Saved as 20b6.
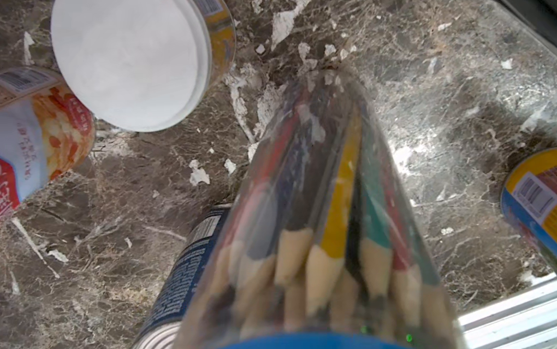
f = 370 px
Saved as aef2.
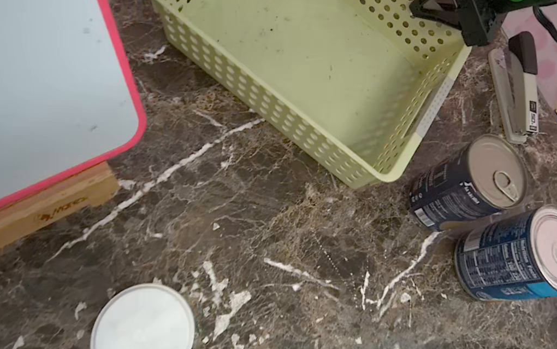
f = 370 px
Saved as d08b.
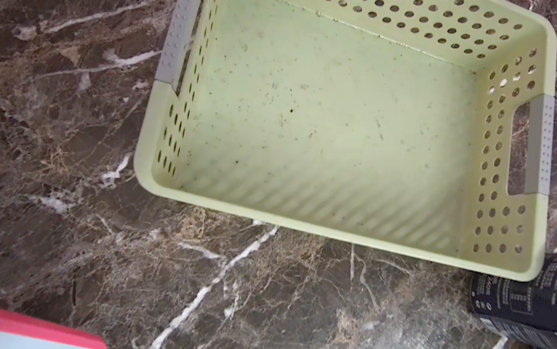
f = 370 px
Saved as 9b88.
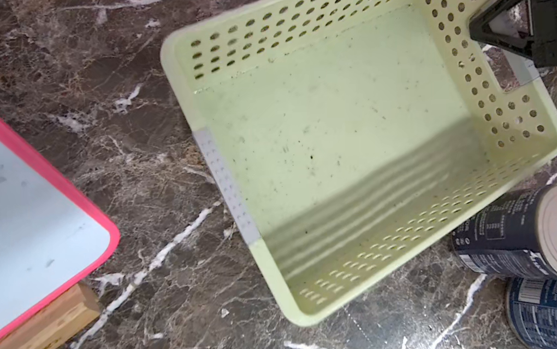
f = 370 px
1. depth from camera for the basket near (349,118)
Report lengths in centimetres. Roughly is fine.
36 centimeters
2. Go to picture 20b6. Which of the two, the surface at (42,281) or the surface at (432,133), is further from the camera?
the surface at (42,281)
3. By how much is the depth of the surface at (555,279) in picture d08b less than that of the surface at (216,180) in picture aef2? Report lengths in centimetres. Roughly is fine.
14 centimeters
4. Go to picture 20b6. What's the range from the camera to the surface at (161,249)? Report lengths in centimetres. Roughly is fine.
30 centimeters
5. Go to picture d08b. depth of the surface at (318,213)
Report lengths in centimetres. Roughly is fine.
32 centimeters
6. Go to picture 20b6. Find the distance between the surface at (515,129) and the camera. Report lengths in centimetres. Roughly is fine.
23 centimeters
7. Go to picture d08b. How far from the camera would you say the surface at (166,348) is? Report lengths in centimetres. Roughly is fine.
29 centimeters
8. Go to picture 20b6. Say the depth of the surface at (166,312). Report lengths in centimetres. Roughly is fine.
18 centimeters
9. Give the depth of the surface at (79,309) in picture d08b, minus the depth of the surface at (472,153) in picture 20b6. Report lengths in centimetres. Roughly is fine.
5 centimeters
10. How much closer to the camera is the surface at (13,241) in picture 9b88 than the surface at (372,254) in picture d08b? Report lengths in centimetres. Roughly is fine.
12 centimeters
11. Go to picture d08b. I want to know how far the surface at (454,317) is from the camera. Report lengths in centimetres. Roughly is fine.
33 centimeters
